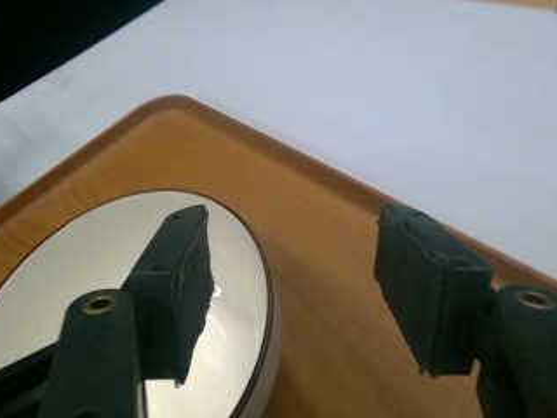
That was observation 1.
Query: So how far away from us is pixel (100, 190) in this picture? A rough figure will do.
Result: Around 269 mm
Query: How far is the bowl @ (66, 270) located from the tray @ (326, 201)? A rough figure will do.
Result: Around 138 mm
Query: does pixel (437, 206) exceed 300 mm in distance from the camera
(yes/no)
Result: No
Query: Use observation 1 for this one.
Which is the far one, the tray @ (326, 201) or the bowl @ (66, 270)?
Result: The tray
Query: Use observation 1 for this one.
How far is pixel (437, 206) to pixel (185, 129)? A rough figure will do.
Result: Around 190 mm
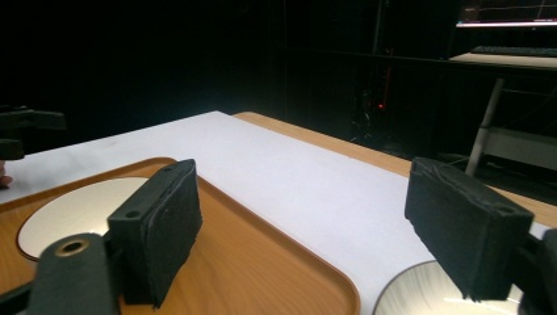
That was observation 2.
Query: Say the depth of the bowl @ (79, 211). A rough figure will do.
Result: Around 263 mm
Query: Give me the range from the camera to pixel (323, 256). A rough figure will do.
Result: Around 282 mm
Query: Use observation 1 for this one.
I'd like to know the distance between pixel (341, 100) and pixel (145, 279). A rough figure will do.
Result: Around 242 mm
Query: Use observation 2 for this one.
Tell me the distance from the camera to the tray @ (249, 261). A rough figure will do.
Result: Around 272 mm
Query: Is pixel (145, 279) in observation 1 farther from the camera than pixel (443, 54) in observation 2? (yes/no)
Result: No
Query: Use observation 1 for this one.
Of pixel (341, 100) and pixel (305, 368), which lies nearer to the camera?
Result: Pixel (305, 368)
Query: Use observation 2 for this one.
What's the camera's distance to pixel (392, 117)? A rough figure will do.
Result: Around 2031 mm
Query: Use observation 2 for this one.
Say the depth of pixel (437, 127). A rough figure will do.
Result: Around 1712 mm
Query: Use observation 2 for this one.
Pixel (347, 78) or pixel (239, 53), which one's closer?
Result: Pixel (239, 53)
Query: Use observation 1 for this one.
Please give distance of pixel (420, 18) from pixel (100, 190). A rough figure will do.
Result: Around 297 mm
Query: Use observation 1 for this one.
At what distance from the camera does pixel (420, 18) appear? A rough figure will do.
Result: Around 327 mm
